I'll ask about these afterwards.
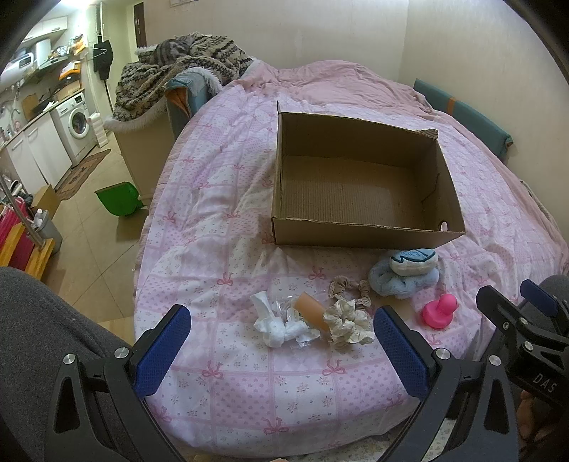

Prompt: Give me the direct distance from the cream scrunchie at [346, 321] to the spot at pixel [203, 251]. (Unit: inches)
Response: 8.5 inches

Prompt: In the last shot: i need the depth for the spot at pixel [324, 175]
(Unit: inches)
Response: 14.8 inches

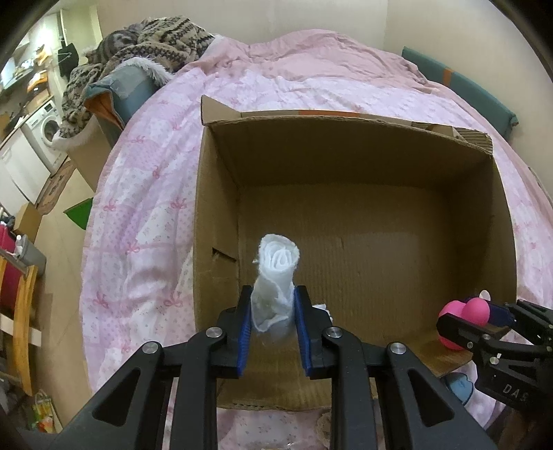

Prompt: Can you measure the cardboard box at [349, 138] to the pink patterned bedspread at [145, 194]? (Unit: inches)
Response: 10.9 inches

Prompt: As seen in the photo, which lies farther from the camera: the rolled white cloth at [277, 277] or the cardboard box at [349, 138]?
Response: the cardboard box

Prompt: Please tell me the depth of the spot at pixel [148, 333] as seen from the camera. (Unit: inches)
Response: 7.1 inches

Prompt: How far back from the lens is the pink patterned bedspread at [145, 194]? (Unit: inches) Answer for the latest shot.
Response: 10.6 inches

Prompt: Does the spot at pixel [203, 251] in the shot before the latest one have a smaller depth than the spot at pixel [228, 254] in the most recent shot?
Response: no

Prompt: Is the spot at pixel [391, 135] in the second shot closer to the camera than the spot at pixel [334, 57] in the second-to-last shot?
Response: yes

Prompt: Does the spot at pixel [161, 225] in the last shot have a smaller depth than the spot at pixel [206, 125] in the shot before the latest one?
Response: yes

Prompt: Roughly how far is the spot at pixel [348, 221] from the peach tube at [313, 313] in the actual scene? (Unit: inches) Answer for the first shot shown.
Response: 6.9 inches

